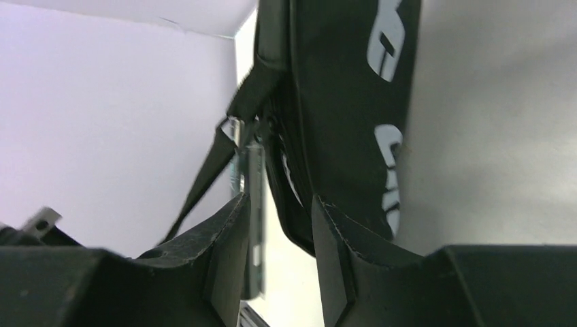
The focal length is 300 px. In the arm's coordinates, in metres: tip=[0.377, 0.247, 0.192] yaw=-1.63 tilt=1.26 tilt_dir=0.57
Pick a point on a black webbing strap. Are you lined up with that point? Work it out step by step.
Black webbing strap: pixel (259, 84)
Going straight down, the gripper lands at: (485, 186)
Gap right in the picture ~ -0.020 m
Gap up in the picture ~ 0.062 m
Picture right, in the arm's axes = (cos(yaw), sin(yaw)) = (cos(-1.63), sin(-1.63)) = (-0.059, -0.998)
Picture up, in the arm's axes = (-sin(yaw), cos(yaw)) = (0.998, -0.059)
Move = gap right * picture right + gap up * picture up = -0.020 * (-0.059, -0.998) + 0.062 * (0.998, -0.059) = (0.063, 0.016) m
New position = tip + move = (0.377, 0.247) + (0.063, 0.016) = (0.440, 0.263) m
Length of the move = sqrt(0.063**2 + 0.016**2) = 0.065 m
Lined up (within 0.02 m)? 0.065 >= 0.02, so no
